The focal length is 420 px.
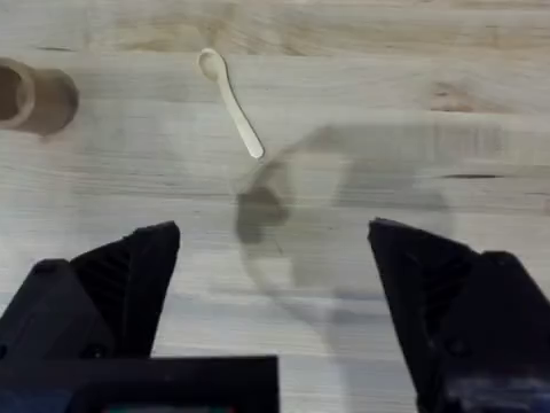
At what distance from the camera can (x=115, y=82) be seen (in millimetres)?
390

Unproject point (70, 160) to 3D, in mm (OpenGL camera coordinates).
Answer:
(-196, 45, -399)

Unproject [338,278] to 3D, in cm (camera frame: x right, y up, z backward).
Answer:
(6.1, -6.9, -40.4)

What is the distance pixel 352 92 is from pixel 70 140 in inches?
10.62

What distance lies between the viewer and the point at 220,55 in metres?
0.384

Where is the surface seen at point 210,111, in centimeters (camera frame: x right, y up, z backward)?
(-6.1, 8.9, -39.0)

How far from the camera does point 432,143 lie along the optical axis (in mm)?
388

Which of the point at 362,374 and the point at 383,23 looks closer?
the point at 383,23

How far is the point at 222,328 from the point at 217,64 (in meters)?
0.252

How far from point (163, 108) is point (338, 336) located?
276mm

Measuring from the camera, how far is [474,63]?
38.0 cm

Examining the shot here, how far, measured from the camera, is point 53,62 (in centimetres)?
39.0

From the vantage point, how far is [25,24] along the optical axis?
387mm

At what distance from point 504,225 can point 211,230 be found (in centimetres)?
27.6

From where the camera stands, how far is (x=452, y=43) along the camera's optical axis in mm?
378

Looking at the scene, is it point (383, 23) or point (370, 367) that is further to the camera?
point (370, 367)

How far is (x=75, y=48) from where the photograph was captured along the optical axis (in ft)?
1.273

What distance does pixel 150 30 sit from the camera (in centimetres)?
38.4

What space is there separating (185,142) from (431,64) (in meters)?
0.237

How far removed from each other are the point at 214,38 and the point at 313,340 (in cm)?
30.1
